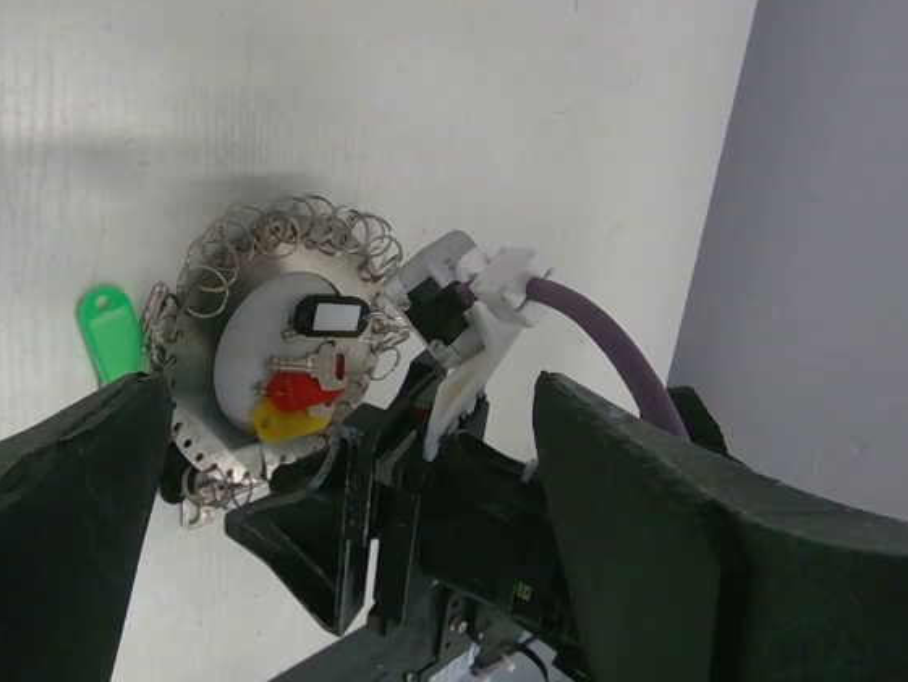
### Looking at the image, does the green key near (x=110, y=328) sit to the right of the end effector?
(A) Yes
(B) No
(B) No

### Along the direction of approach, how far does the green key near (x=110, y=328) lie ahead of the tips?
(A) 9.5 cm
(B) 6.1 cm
(A) 9.5 cm

